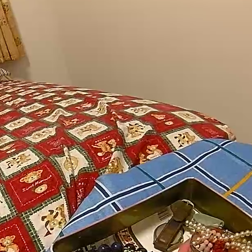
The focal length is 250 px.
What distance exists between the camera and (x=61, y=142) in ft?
1.629

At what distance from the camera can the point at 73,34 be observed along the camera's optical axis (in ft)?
7.217

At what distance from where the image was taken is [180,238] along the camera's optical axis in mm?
267

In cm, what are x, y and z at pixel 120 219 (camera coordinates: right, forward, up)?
(-0.3, 25.9, -10.0)

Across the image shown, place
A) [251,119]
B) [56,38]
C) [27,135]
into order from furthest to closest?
[56,38] → [251,119] → [27,135]

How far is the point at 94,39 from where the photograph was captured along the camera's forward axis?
6.727 feet

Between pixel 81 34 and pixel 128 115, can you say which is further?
pixel 81 34

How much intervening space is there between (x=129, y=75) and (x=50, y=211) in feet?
5.522

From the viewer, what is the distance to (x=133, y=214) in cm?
27.0

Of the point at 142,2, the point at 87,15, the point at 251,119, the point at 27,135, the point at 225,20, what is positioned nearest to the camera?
the point at 27,135

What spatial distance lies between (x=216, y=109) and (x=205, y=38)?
1.392ft

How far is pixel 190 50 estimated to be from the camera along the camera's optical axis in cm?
148.2

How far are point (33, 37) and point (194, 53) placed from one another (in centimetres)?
151.6

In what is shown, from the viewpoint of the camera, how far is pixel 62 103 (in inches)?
33.22

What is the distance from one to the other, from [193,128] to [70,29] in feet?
6.467

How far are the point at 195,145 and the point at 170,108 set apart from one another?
27.0 cm

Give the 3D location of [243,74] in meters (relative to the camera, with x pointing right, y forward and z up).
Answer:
(0.656, 1.284, 0.317)

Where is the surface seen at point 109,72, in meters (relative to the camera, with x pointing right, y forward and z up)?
(-0.116, 2.090, 0.448)

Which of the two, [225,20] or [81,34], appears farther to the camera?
[81,34]

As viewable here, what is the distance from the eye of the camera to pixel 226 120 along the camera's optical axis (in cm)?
147.0

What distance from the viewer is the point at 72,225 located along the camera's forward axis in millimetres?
289

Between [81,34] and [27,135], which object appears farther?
[81,34]

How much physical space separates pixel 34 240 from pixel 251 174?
1.137 ft
